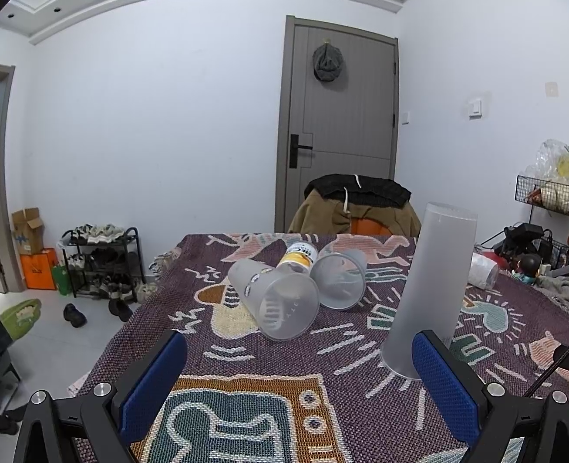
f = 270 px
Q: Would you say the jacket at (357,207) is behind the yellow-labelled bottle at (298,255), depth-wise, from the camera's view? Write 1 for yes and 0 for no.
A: 1
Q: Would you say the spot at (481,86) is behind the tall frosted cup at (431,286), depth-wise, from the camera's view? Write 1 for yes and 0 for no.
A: 1
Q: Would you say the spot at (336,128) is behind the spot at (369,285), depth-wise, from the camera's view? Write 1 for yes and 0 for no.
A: 1
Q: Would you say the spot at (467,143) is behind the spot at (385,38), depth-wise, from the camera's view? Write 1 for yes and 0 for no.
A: 0
